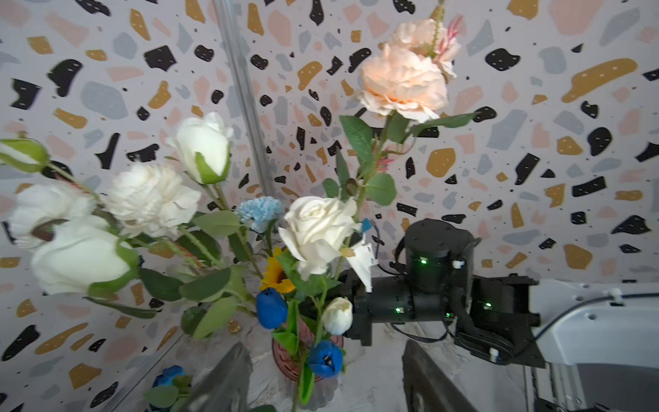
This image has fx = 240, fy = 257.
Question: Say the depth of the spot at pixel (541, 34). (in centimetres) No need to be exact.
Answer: 37 cm.

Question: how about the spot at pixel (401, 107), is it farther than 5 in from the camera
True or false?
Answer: True.

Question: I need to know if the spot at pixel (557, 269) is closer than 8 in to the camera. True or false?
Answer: False.

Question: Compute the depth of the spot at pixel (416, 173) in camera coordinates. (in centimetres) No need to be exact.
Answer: 56 cm.

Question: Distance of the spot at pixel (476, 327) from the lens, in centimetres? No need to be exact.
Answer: 26 cm.

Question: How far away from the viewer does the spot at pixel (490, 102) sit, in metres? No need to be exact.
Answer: 0.44 m.

